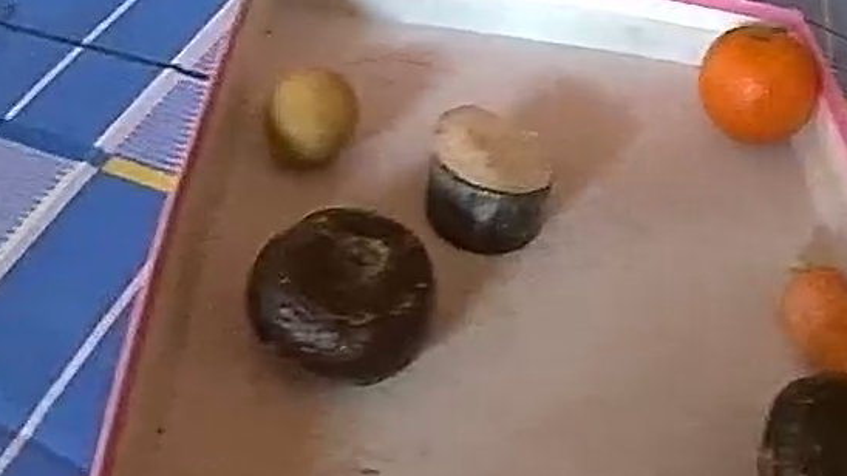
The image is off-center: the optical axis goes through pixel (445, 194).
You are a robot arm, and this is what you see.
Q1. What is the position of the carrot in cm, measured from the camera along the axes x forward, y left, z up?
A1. (22.7, -10.0, -2.2)

